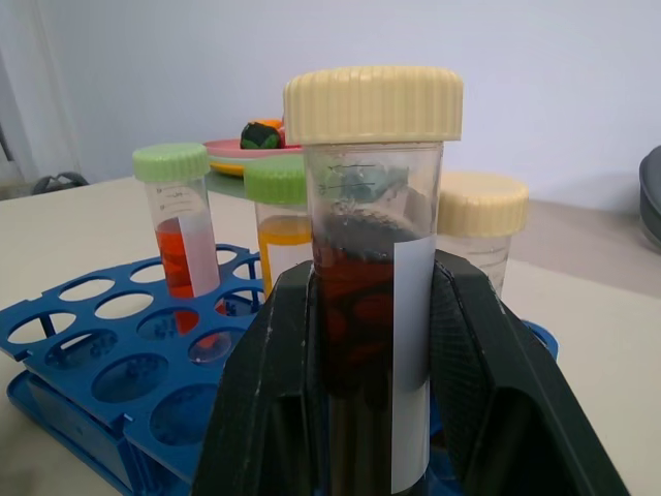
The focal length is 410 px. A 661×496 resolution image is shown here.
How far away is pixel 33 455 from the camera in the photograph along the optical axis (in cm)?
18.1

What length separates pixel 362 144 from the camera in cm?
6.9

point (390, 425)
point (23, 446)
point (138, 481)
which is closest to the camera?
point (390, 425)

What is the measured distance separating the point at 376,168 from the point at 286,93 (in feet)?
0.073

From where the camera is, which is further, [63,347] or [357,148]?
[63,347]

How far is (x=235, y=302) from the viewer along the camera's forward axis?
23.1 cm

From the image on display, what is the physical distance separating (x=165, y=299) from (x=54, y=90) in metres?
1.240

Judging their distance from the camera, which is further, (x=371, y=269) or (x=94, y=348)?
(x=94, y=348)

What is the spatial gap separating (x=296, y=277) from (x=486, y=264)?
84 mm

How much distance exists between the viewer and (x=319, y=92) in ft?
0.223

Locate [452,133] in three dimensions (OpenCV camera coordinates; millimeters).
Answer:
(23, -20, 73)

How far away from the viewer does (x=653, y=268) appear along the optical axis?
1.083 feet

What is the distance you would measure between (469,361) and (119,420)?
127 millimetres

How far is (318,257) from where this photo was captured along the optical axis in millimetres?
78

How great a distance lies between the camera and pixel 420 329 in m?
0.078

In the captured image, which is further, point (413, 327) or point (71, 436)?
point (71, 436)

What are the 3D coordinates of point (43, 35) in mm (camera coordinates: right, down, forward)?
(-746, -556, 1074)

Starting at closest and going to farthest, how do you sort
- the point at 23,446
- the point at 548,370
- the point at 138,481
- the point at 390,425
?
1. the point at 548,370
2. the point at 390,425
3. the point at 138,481
4. the point at 23,446

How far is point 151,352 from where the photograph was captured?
17.2cm

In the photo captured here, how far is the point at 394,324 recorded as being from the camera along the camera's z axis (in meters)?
0.075

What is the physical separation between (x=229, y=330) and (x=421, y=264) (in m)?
0.134

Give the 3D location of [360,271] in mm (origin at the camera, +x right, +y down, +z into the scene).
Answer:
(6, 5, 73)

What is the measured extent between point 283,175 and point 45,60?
1.299 metres
